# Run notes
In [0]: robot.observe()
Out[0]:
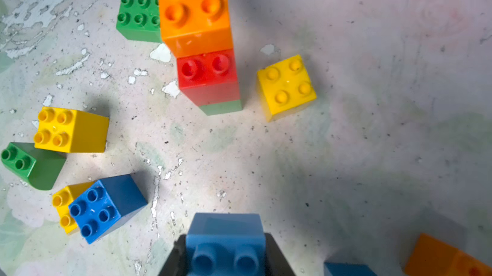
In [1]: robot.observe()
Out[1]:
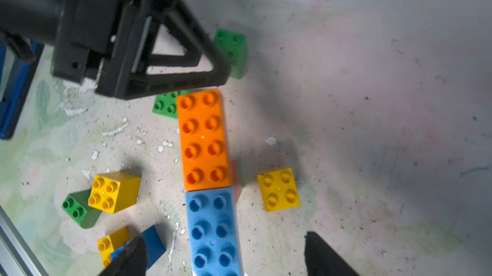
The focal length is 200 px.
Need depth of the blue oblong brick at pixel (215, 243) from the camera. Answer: 13 centimeters
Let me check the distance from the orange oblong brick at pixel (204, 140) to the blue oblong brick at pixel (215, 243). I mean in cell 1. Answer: 6 centimeters
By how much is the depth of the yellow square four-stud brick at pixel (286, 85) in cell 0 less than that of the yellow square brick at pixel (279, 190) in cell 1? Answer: 4 centimeters
